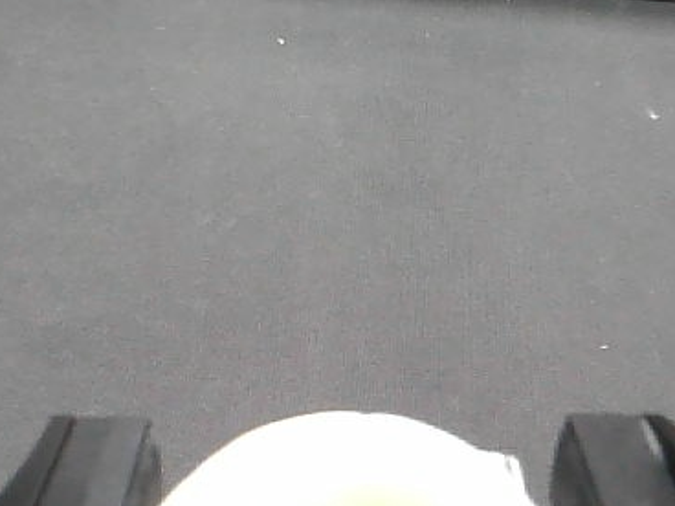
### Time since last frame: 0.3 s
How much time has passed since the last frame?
0.3 seconds have passed since the last frame.

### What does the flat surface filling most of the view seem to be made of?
Dark woven fabric or matting

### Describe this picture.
A dark grey surface with a few small white specks fills the view, with a bright white rounded object at the bottom between two grey gripper fingers.

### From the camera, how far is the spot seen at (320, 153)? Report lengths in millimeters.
673

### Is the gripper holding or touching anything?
A white rounded object sits between the gripper's fingers, but it's not clear that they are touching it.

